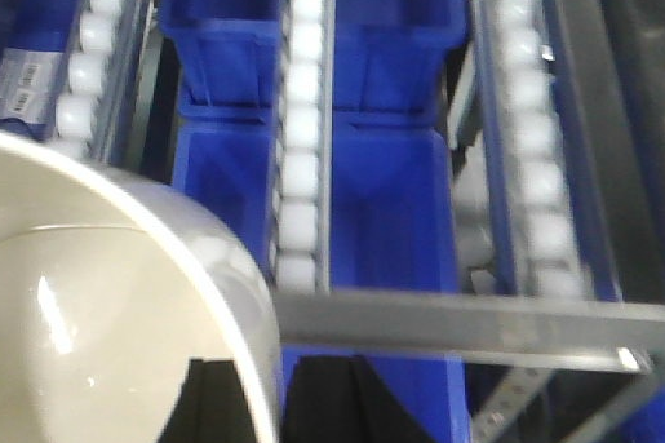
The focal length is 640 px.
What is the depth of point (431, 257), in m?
0.79
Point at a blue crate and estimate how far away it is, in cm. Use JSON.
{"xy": [393, 236], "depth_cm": 89.2}
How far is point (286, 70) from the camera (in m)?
0.47
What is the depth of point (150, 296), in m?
0.17
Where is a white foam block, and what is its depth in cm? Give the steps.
Position in the image: (297, 215)
Edge pixels: (297, 200), (297, 251)
Apparent span = 251 - 200 = 51 px
True span ~ 3.2 cm
Distance from the camera = focal length * true span / apparent span = 640 * 3.2 / 51 = 40.2 cm
